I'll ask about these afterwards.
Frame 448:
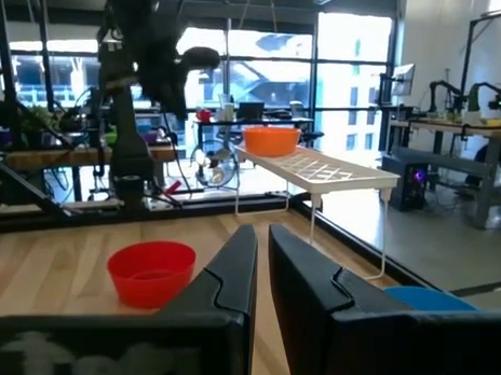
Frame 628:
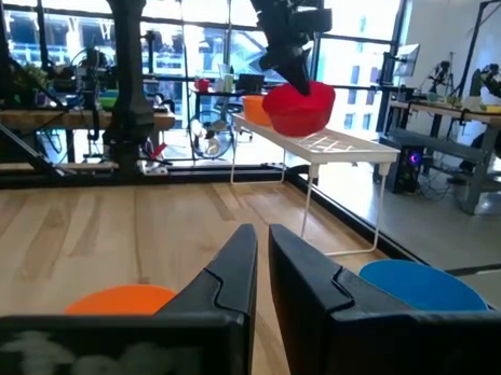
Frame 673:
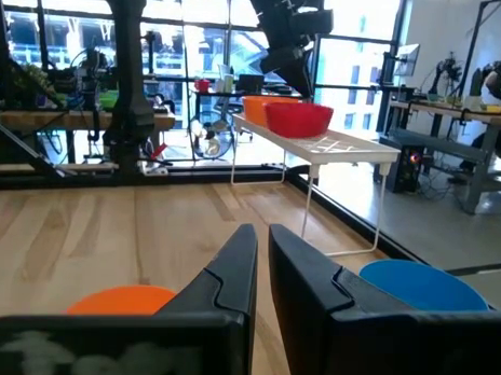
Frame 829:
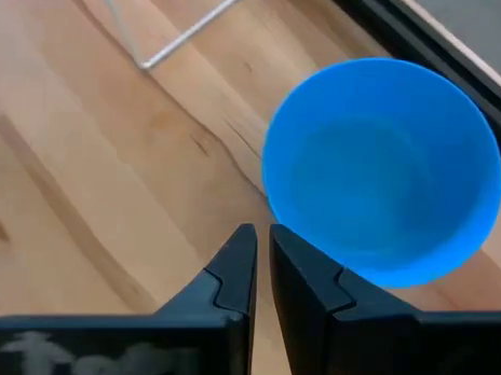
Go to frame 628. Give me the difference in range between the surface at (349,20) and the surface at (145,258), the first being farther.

3.75 metres.

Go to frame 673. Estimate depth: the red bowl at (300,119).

0.55 metres.

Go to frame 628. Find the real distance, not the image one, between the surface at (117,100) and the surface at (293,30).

0.37 metres.

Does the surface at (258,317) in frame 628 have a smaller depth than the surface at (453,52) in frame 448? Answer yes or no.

Yes.

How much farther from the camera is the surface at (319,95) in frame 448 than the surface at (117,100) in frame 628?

3.68 metres.

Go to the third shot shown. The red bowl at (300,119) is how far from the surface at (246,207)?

0.20 metres.

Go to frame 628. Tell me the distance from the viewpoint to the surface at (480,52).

4.03 metres.

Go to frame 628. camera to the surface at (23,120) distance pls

1.51 metres.

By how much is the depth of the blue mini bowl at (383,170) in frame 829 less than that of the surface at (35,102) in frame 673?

1.43 metres.

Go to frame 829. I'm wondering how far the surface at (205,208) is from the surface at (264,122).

0.07 metres.

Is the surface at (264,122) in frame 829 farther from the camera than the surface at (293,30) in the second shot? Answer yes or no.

No.

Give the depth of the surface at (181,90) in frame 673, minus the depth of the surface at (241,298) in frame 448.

3.52 metres.

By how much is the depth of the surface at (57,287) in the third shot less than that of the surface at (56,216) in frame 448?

0.30 metres.

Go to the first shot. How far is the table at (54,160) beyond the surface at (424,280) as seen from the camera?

1.08 metres.

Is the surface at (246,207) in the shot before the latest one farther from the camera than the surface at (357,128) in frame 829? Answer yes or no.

Yes.

